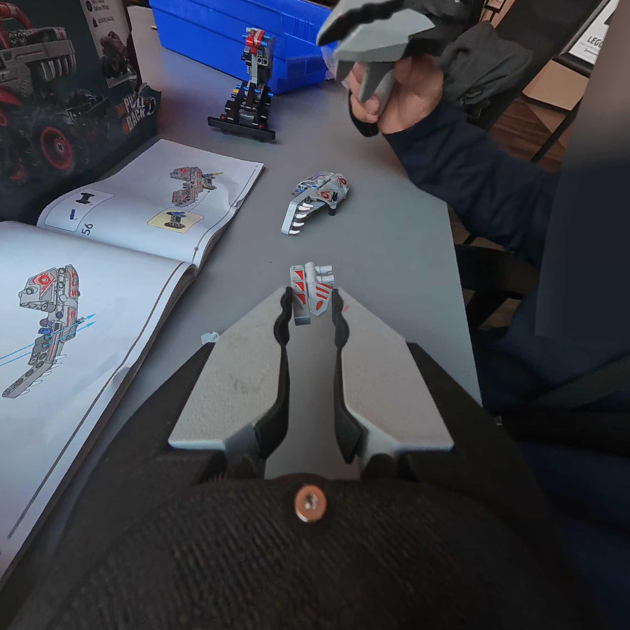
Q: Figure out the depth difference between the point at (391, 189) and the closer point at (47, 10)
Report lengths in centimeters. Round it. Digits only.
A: 18
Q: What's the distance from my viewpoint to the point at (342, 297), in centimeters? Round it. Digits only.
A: 12
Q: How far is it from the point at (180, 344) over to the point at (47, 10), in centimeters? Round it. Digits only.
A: 25
